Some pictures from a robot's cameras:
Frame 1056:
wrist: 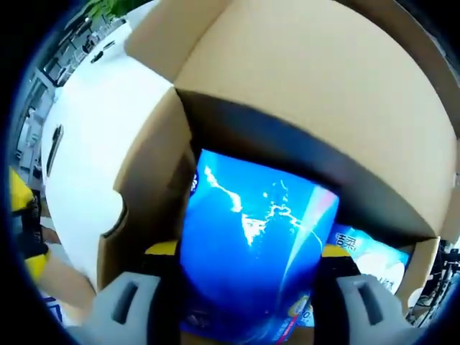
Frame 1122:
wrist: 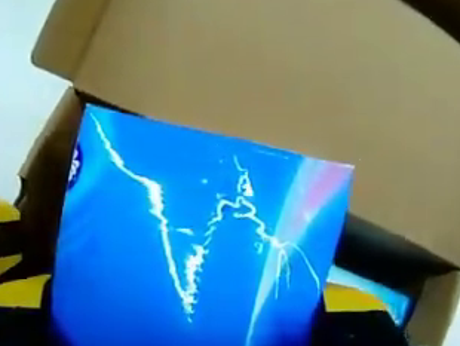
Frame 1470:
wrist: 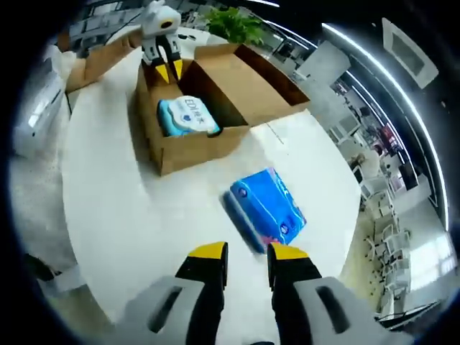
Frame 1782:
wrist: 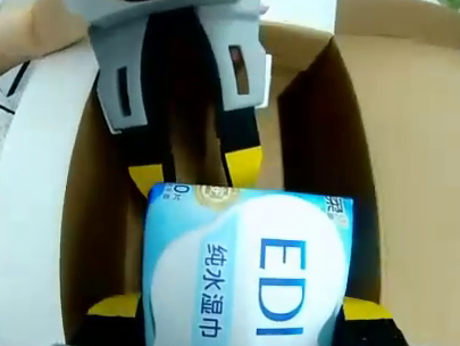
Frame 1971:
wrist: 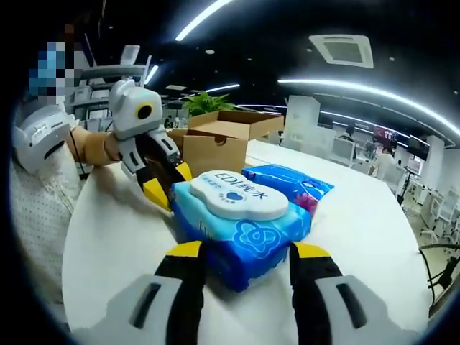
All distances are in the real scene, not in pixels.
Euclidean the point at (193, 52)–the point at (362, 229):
4124 millimeters.
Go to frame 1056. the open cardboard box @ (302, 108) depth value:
56 millimeters.
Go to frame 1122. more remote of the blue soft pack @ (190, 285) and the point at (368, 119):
The point at (368, 119).
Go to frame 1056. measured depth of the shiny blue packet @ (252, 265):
72 millimeters.
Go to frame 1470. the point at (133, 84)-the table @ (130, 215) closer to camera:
The table @ (130, 215).
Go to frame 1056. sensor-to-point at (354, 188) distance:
74 millimeters.
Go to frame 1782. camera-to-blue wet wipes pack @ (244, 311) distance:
72 millimeters.
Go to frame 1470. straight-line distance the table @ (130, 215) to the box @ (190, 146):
137 millimeters.
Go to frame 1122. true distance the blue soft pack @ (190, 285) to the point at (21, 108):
259 millimeters.
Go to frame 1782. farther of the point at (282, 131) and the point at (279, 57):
The point at (282, 131).
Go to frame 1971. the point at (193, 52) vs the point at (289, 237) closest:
The point at (289, 237).
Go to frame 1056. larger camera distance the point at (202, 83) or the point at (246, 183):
The point at (246, 183).
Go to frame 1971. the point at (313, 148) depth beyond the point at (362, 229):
952 millimeters.
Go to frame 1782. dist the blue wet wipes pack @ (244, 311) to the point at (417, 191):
105 millimeters.
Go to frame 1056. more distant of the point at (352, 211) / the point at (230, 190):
The point at (352, 211).
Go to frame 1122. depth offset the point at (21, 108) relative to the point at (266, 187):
153 millimeters.
